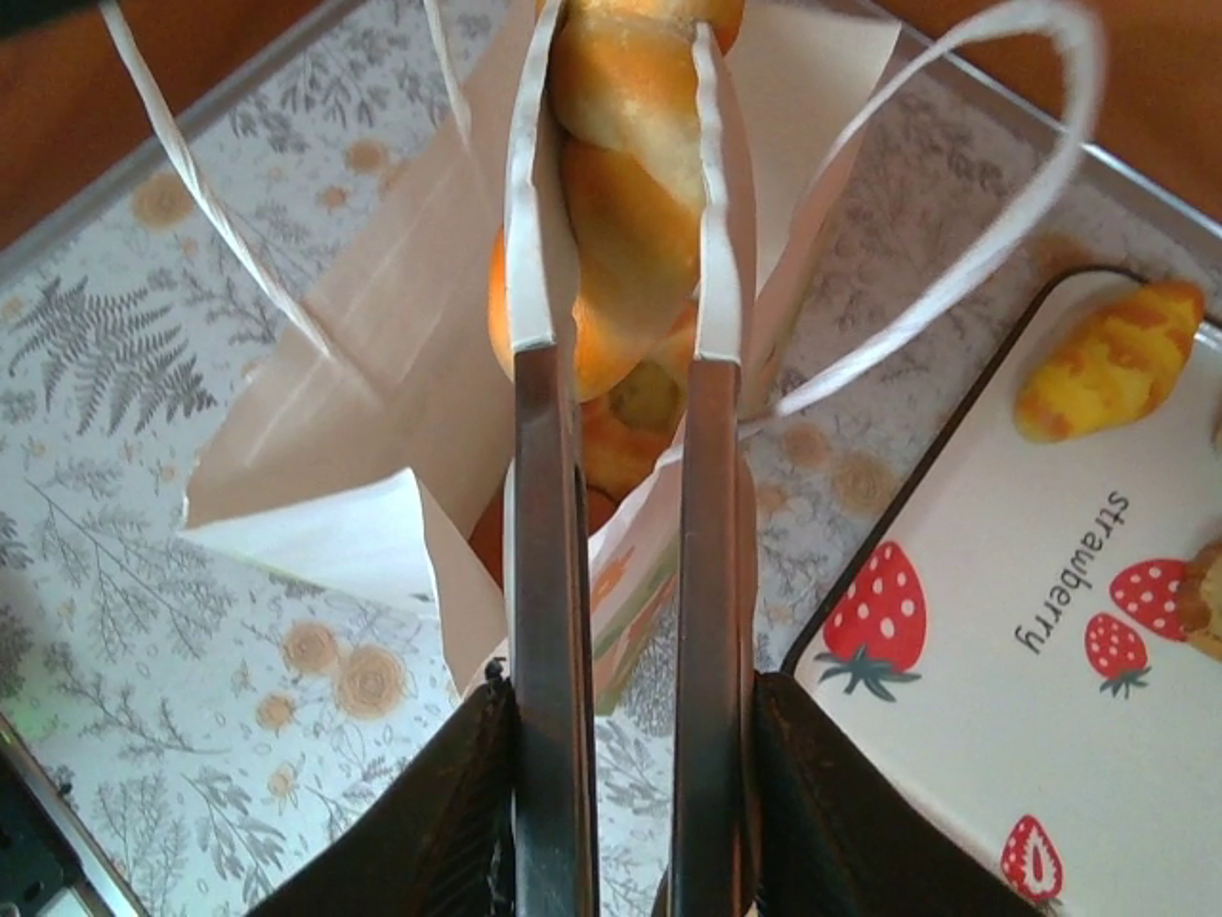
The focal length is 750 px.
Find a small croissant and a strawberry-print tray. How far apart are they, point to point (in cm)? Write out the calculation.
Small croissant: at (1112, 360), depth: about 40.8 cm
Strawberry-print tray: at (993, 631), depth: about 40.7 cm
Offset across the image: about 16.4 cm
Depth offset = 40.8 - 40.7 = 0.1 cm
Total distance = sqrt(offset across the image^2 + depth offset^2) = sqrt(16.4^2 + 0.1^2) = 16.4 cm
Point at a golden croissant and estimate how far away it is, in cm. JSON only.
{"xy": [608, 182], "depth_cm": 14.1}
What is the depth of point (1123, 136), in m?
0.496
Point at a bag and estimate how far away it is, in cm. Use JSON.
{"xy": [363, 383], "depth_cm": 23.9}
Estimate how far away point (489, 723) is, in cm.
7.7
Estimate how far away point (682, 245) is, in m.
0.145
